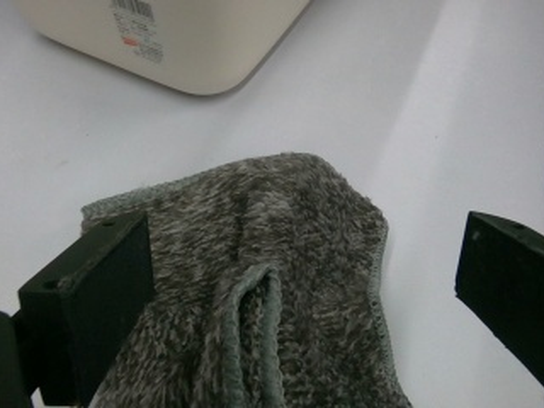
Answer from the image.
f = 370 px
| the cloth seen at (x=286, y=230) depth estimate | 12.8 cm |
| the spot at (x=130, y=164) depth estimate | 20.5 cm |
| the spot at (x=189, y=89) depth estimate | 21.8 cm |
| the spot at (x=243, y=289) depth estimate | 9.9 cm |
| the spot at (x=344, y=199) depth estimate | 16.5 cm |
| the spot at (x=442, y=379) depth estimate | 15.5 cm |
